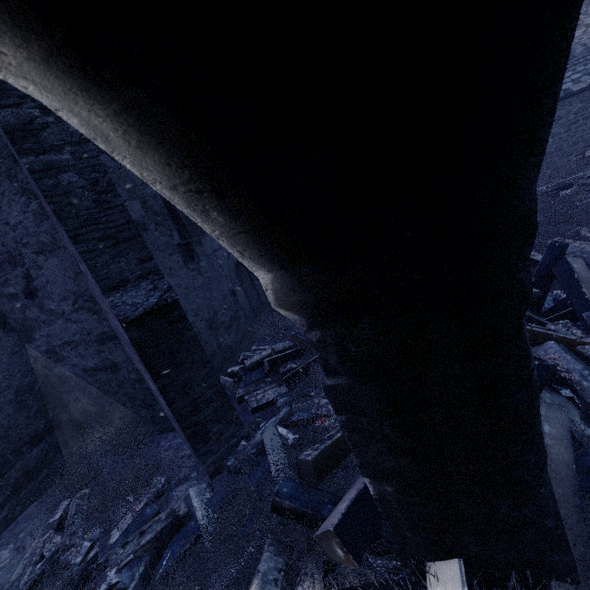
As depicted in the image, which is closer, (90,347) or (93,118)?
(93,118)

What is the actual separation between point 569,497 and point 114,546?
12.3ft

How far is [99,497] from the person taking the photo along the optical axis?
361cm

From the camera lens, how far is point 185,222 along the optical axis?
21.9ft

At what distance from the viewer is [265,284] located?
1.16 meters

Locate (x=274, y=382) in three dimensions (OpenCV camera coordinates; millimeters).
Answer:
(-339, 1425, 4824)

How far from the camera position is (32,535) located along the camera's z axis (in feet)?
12.0

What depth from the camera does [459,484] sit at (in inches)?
54.4

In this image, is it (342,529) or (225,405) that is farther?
(225,405)

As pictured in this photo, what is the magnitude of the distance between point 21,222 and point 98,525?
3.96 m

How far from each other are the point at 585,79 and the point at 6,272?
1934 centimetres

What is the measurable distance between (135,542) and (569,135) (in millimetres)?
18508

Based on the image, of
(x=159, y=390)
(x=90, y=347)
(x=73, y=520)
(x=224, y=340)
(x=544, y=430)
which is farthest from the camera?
(x=224, y=340)

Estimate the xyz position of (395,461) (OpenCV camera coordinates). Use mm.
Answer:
(487, 810, 1437)

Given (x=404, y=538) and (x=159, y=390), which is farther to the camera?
(x=159, y=390)

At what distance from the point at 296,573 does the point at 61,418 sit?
201 inches

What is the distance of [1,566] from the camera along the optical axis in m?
3.43

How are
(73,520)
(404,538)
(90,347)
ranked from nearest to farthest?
(404,538)
(73,520)
(90,347)

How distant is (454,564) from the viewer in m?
1.53

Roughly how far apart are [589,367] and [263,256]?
10.1 ft

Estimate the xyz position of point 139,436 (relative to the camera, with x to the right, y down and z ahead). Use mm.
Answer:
(-2444, 2226, 4641)

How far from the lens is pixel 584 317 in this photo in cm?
306

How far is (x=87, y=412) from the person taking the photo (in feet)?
16.9
